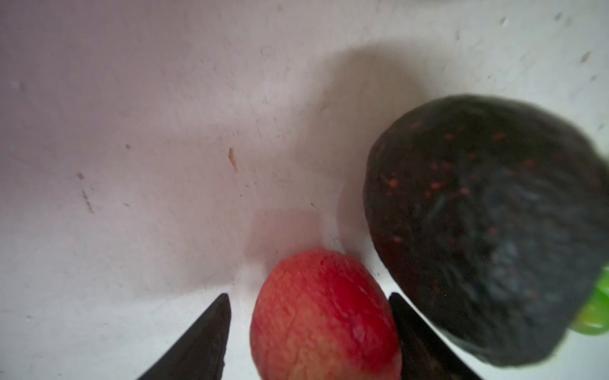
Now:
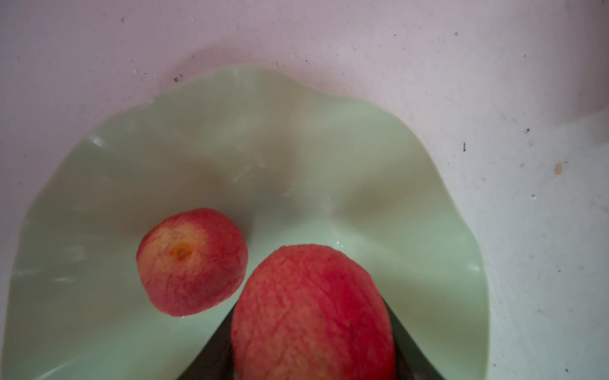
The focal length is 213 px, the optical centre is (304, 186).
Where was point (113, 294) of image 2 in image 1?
out of view
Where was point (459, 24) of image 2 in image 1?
out of view
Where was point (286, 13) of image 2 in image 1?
out of view
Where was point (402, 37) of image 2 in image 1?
out of view
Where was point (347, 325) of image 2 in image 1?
on the gripper
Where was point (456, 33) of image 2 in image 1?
out of view
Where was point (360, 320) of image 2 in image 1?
on the gripper
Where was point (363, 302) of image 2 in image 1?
on the gripper
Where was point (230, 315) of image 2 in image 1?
on the gripper
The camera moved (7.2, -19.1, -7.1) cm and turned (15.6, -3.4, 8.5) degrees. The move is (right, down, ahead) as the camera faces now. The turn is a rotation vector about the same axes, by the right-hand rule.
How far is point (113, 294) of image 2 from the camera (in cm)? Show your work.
In image 1: out of view, so can't triangulate
Estimated depth ≈ 12.6 cm
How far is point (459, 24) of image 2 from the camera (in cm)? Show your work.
In image 1: out of view, so can't triangulate
Estimated depth ≈ 16.4 cm
